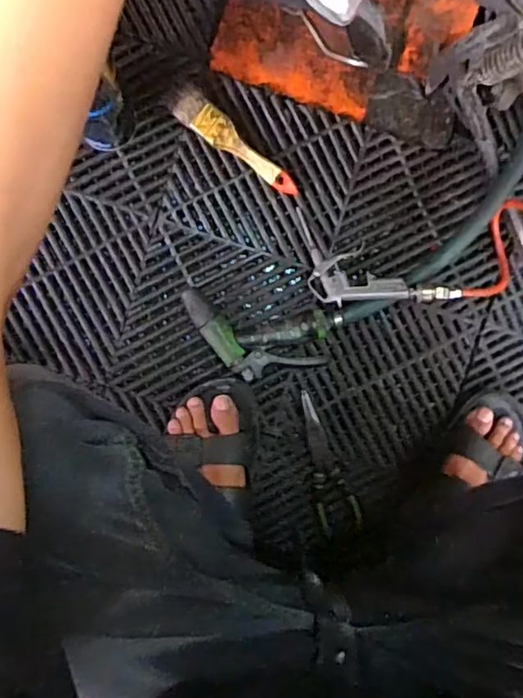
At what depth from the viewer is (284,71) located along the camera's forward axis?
644 millimetres

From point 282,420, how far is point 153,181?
312 mm

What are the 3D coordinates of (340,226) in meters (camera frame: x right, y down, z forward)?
(0.093, -0.144, 0.666)

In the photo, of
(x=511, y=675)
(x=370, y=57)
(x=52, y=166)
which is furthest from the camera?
(x=370, y=57)

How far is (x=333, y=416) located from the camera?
0.680 metres

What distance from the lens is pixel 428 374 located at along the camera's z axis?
68.6 centimetres

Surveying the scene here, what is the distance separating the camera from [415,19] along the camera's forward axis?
25.69 inches

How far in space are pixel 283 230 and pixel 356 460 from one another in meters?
0.287

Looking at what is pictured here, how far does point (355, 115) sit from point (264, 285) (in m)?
0.221

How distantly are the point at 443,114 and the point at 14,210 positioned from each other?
58.5 cm

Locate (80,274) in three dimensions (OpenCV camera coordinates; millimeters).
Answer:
(-206, -85, 647)

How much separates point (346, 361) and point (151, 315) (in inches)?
9.26

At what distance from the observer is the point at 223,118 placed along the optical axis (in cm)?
62.8

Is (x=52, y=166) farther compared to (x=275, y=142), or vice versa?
(x=275, y=142)

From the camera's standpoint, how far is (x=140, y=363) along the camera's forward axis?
2.147 ft

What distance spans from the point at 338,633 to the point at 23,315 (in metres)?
0.462

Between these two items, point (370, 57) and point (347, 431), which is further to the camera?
point (347, 431)

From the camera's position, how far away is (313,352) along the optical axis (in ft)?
2.199

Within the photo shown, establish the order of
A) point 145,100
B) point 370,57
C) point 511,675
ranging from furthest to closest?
point 145,100 > point 370,57 > point 511,675

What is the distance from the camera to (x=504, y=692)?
36.8cm

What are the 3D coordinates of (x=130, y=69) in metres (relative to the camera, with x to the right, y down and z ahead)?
(-0.147, -0.314, 0.635)

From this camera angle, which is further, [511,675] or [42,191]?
[511,675]

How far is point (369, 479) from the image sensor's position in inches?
26.97
